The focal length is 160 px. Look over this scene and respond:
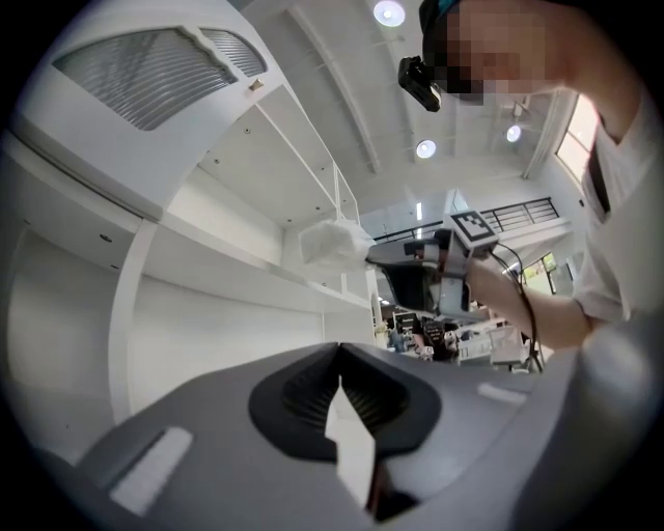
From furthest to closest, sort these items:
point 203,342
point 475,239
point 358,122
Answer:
point 358,122 → point 203,342 → point 475,239

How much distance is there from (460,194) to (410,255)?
6132mm

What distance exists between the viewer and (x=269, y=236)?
1.758 ft

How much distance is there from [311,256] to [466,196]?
20.323 ft

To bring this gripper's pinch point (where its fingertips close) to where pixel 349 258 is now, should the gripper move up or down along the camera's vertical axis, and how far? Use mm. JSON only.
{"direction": "up", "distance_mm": 61}

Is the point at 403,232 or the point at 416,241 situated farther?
the point at 403,232

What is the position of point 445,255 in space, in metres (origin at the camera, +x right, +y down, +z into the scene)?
(0.149, -0.011, 0.184)

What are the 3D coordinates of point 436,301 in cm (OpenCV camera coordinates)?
(12.6, 4.7, 17.2)

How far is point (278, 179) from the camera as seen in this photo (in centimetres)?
40.4

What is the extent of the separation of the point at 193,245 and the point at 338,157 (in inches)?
202.69

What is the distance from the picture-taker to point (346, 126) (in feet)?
10.68

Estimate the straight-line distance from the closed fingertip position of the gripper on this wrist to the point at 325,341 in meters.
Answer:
0.67

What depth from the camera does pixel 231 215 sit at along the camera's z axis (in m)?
0.41

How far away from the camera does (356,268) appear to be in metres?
0.25

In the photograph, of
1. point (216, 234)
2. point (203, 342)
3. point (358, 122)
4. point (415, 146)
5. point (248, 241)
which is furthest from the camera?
point (415, 146)

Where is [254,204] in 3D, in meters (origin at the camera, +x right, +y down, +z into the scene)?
(-0.268, -0.199, 0.477)

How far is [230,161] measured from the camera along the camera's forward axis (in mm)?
321

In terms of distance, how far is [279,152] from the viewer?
1.077ft

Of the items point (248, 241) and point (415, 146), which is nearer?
point (248, 241)

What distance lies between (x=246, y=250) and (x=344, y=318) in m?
0.50

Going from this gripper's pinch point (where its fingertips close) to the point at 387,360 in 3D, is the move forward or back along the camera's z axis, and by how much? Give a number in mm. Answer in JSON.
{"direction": "back", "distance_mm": 38}

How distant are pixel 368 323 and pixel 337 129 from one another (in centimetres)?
464.1

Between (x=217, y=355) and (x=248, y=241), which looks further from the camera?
(x=248, y=241)

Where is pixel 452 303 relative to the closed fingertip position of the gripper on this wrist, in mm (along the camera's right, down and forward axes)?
(134, -6, 49)

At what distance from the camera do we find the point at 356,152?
4.03 metres

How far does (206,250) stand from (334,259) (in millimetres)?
164

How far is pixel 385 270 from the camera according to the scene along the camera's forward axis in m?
0.23
